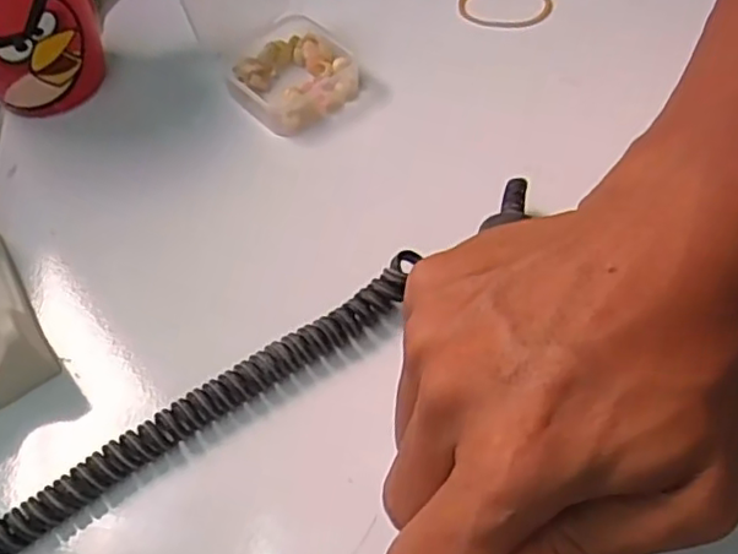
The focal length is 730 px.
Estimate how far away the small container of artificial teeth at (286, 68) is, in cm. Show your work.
Edge pixels: (245, 109), (340, 42)
Physical size: about 5.8 cm
Size in the image = sqrt((340 - 245)^2 + (109 - 42)^2) = 116 px
Depth = focal length * physical size / size in the image = 730 * 5.8 / 116 = 36.5 cm
